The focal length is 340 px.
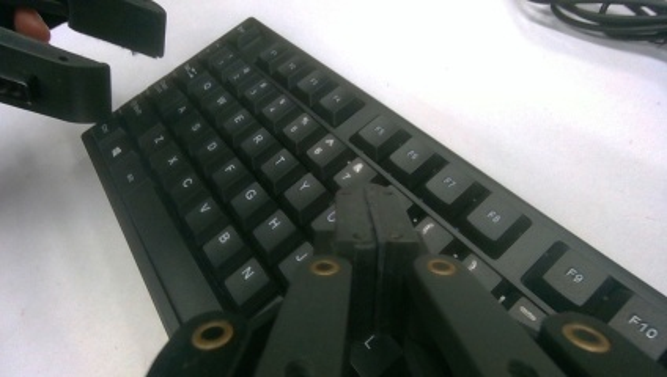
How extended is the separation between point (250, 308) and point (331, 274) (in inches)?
2.43

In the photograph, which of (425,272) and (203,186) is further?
(203,186)

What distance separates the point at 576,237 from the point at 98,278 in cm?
19.8

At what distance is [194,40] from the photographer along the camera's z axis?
0.251 metres

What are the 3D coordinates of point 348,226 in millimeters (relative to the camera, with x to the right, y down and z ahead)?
(4, 9, 81)

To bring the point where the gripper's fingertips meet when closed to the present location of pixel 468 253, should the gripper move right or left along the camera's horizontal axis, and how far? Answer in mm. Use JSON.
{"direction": "right", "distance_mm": 35}

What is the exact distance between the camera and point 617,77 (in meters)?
0.162

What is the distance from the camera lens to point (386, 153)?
140 millimetres

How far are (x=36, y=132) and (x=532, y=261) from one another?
29.8 cm

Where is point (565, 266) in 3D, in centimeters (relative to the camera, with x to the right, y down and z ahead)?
(7.1, 2.3, 10.2)

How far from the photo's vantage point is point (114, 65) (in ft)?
0.834

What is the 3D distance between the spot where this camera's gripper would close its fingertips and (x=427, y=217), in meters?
0.026

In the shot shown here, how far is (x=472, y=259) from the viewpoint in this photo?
0.109 meters

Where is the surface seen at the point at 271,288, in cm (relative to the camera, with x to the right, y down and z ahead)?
(-2.1, 3.5, 12.0)

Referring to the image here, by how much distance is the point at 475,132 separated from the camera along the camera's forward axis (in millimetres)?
162

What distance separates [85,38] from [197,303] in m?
0.278

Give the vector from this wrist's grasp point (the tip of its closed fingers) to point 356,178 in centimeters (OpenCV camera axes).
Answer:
(0.1, -1.3, 2.3)

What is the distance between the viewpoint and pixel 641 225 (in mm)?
126

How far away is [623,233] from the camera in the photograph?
126 mm

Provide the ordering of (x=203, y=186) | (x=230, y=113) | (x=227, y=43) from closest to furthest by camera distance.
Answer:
(x=203, y=186) < (x=230, y=113) < (x=227, y=43)

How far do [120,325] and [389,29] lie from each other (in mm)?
216

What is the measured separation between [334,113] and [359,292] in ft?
0.319

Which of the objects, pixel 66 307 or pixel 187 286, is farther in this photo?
pixel 66 307

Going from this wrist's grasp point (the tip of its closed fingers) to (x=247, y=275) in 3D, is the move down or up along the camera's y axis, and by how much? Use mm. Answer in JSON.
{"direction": "down", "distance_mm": 23}

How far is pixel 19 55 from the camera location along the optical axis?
104 mm

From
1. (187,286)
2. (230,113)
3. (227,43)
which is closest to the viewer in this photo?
(187,286)

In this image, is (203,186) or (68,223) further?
(68,223)
